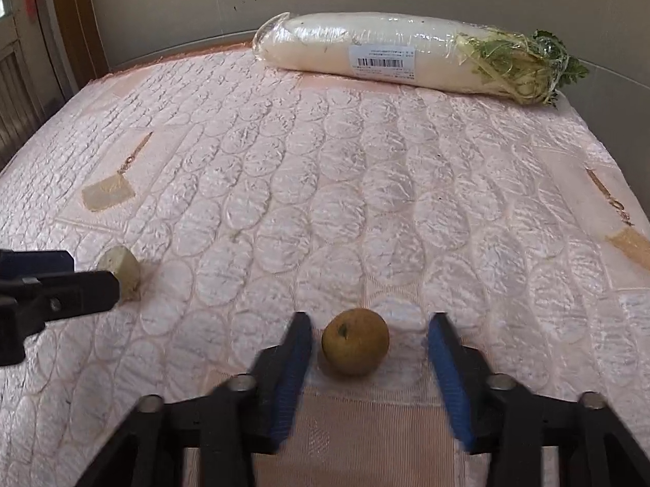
A curtain is lowered over the photo from its top edge. Which of the long white radish or the small round brownish fruit near (x=354, y=341) gets covered first?
Answer: the long white radish
Which statement about distance from the camera is true: the long white radish is nearer or the small round brownish fruit near (x=354, y=341) is nearer?
Answer: the small round brownish fruit is nearer
